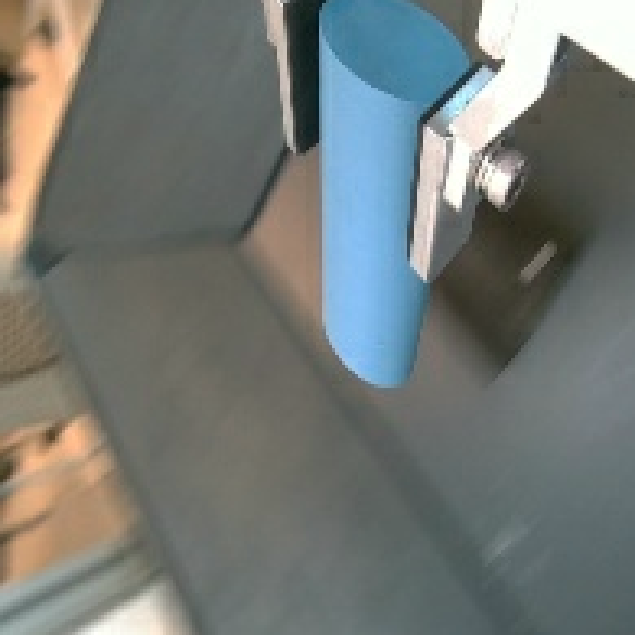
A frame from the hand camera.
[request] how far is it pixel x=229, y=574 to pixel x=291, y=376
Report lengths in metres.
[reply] 0.150
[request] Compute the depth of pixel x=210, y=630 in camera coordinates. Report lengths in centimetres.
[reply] 43.7
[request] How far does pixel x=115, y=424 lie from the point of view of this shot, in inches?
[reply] 20.1
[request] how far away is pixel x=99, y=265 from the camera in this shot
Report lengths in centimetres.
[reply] 58.7
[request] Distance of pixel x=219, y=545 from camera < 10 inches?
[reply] No.
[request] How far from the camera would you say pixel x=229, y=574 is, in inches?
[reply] 17.8
